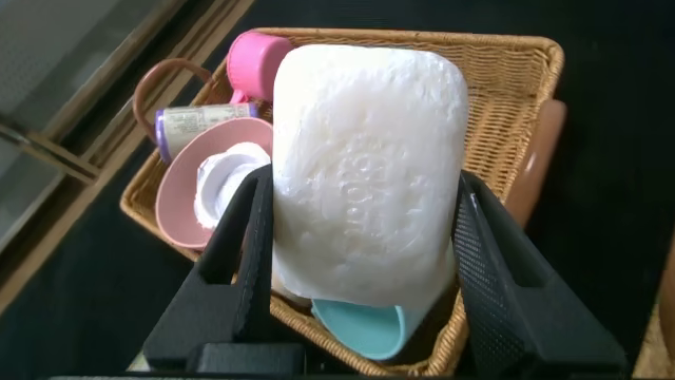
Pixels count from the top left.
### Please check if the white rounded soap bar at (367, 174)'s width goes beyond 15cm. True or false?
False

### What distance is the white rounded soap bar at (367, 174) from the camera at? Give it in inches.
Depth: 4.5in.

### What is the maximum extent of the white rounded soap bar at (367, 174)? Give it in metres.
0.092m end to end.

